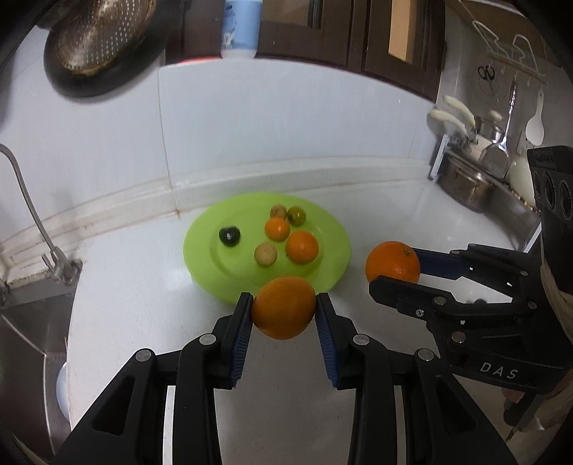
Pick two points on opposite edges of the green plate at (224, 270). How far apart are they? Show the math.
Real size ≈ 21.8 cm
Edges: (183, 255), (347, 235)
Apparent size = √((347 - 183)² + (255 - 235)²) = 165 px
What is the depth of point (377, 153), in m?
0.46
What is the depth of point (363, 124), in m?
0.39
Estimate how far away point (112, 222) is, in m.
0.30
